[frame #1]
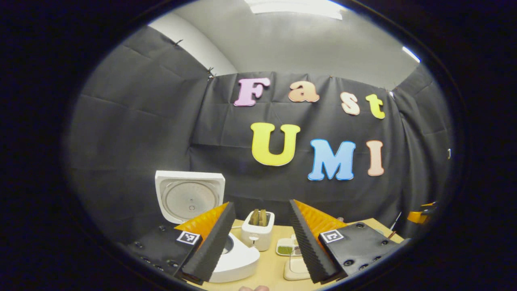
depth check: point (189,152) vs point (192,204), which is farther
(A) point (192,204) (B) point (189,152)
B
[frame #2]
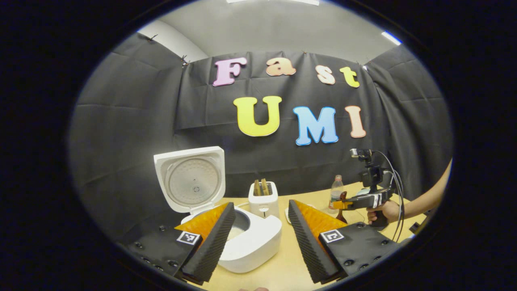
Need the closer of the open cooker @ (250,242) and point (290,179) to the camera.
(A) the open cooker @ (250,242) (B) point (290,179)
A
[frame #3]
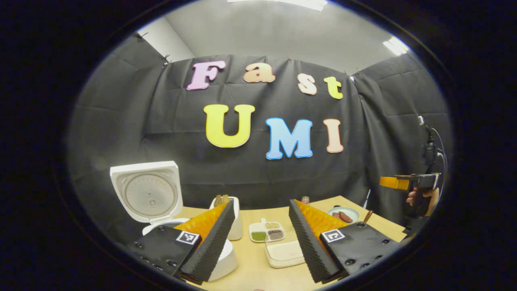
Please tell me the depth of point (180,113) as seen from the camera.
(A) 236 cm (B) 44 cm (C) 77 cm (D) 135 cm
C
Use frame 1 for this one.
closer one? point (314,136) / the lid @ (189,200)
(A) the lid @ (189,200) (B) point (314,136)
A
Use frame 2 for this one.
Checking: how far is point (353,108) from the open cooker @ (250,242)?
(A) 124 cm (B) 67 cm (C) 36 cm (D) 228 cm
A
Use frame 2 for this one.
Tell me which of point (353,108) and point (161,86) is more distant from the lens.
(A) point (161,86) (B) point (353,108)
B
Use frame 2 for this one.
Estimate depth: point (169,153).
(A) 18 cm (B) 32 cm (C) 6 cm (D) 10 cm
B
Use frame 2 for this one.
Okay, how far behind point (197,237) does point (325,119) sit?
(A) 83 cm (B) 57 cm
A
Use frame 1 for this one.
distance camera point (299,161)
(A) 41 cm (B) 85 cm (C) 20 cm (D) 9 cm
B
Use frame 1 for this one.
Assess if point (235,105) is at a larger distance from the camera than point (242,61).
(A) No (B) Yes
A
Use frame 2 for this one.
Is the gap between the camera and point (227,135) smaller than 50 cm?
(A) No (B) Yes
A
